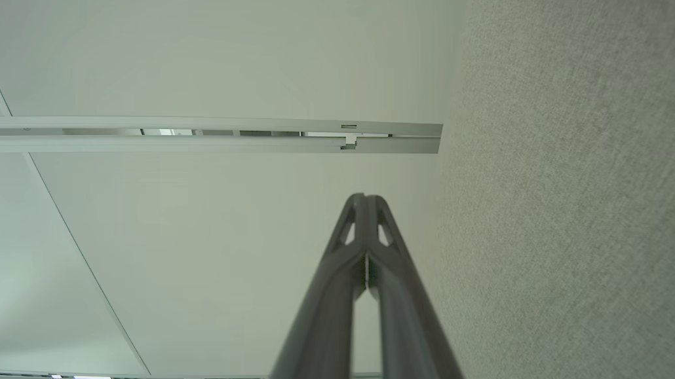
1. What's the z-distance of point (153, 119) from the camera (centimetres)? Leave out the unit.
53.2
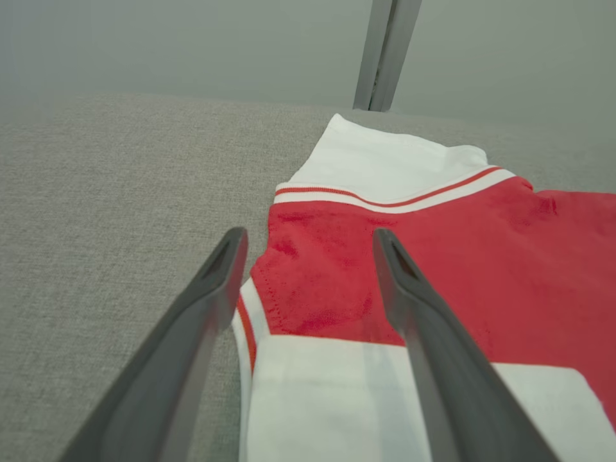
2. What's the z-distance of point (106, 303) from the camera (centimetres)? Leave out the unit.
14.2
